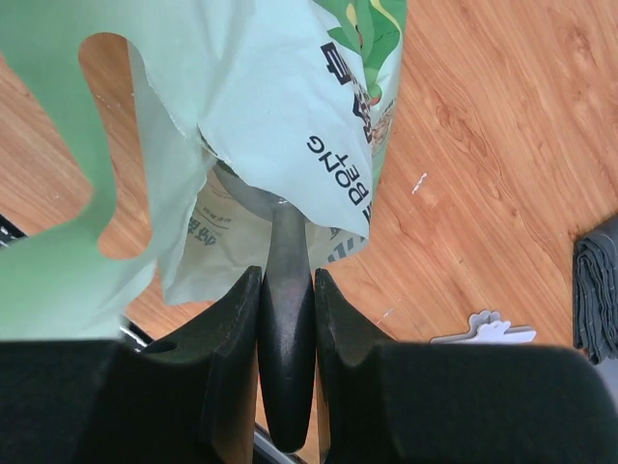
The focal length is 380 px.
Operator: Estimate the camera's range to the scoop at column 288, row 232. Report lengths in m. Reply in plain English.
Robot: The scoop at column 288, row 232 sits 0.149 m from the camera.
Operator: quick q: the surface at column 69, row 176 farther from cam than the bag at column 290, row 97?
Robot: Yes
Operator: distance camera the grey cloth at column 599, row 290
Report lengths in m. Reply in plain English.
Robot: The grey cloth at column 599, row 290 appears at a camera distance of 0.475 m.
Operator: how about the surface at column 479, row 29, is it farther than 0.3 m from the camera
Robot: Yes
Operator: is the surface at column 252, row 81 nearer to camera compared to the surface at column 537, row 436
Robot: No
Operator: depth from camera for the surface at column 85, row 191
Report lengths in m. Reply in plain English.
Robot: The z-distance from the camera to the surface at column 85, row 191 is 0.307 m.
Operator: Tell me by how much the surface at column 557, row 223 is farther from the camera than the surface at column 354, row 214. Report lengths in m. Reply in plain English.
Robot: The surface at column 557, row 223 sits deeper in the scene than the surface at column 354, row 214, by 0.304 m.
